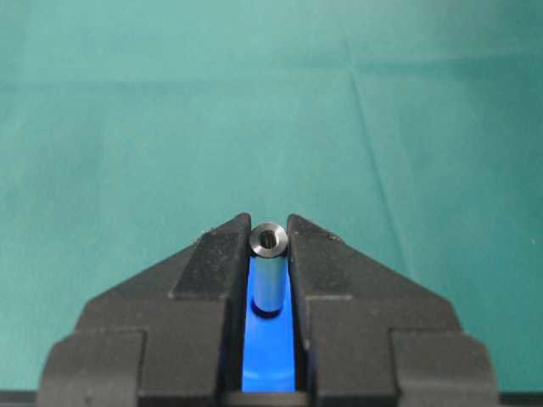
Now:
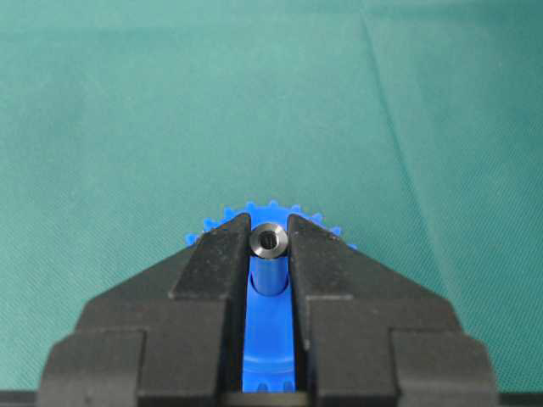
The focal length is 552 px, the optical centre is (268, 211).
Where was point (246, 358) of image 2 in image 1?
[245, 372]
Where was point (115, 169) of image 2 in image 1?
[131, 207]
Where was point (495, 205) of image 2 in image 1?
[467, 242]
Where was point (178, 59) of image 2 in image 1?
[187, 109]
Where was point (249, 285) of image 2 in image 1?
[249, 312]
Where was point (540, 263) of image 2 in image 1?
[506, 294]
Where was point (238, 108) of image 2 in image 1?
[240, 154]
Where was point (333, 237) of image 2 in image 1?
on the gripper
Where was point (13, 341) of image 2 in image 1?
[41, 360]
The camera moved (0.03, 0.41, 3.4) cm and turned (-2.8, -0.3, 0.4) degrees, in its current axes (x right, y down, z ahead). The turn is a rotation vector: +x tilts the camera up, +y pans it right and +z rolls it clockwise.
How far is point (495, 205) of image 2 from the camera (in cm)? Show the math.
Match in image 1: (467, 242)
Lens distortion: small
Without the rotation = (467, 242) rotated by (2.8, 0.3, -0.4) degrees = (470, 214)
Parallax in x = 470 − 495 = -25 px
Pixels from centre = 470 − 268 = 202 px
Depth = (focal length × move right − pixels from centre × move ahead) / parallax = (552 × 0.03 − 202 × 3.4) / (-25) = (16.56 − 686.8) / (-25) = -670.24 / (-25) = 26.8 cm
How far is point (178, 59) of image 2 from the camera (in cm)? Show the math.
Match in image 1: (187, 109)
Lens distortion: small
Without the rotation = (187, 109) rotated by (2.8, 0.3, -0.4) degrees = (188, 81)
Parallax in y = 81 − 59 = 22 px
Pixels from centre = 81 − 211 = -130 px
Depth = (focal length × move down − pixels from centre × move ahead) / parallax = (552 × 0.41 − (-130) × 3.4) / 22 = (226.32 − (-442)) / 22 = 668.32 / 22 = 30.4 cm
